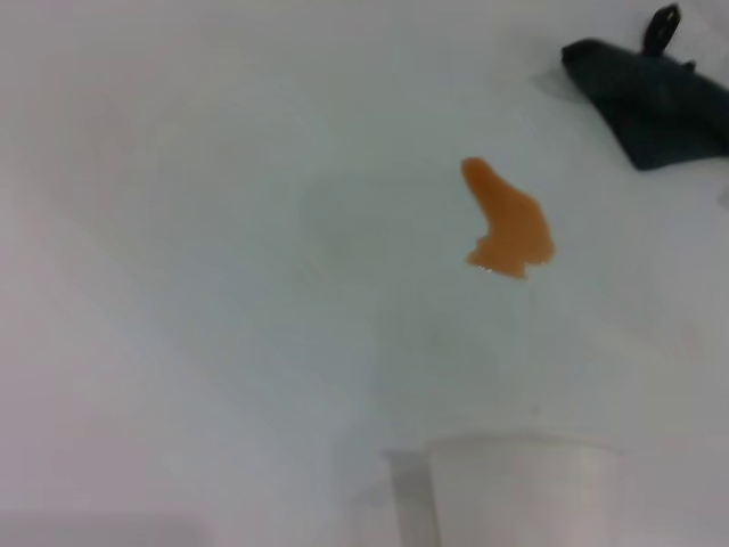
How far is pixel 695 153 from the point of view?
0.427m

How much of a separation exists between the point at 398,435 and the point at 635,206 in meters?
0.205

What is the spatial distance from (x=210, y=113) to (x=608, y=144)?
0.237 m

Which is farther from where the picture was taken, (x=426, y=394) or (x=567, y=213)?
(x=567, y=213)

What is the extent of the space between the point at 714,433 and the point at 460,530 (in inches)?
5.71

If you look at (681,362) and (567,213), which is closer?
(681,362)

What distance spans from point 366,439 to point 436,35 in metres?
0.269

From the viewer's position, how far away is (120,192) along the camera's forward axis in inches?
13.21

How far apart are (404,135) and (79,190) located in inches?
6.89

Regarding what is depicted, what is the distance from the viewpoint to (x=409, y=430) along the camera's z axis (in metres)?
0.304

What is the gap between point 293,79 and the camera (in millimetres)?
397

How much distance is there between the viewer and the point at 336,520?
0.914 ft

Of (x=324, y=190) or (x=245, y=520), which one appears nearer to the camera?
(x=245, y=520)

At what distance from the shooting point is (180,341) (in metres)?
0.303

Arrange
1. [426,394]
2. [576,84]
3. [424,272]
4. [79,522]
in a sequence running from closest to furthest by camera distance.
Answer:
1. [79,522]
2. [426,394]
3. [424,272]
4. [576,84]

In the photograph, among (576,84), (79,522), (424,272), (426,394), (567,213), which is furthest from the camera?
(576,84)

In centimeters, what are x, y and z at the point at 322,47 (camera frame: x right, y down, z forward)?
(-2.1, -13.7, 41.5)

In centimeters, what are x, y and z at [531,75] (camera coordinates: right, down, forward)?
(11.0, -12.7, 44.1)

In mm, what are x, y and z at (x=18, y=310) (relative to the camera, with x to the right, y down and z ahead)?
(-143, 14, 295)

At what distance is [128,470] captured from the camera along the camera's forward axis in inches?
10.70

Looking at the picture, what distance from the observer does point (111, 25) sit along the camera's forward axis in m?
0.388

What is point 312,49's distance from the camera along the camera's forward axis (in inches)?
16.23

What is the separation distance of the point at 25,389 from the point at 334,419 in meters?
0.125
